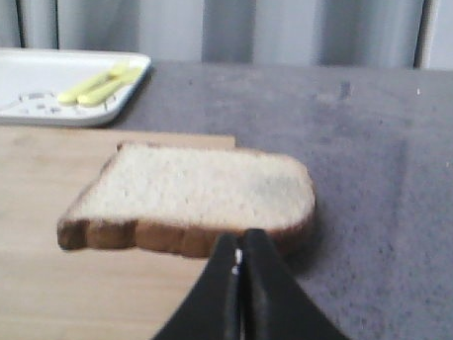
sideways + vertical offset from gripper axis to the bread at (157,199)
left 0.05 m, then down 0.06 m

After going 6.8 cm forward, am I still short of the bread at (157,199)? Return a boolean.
true

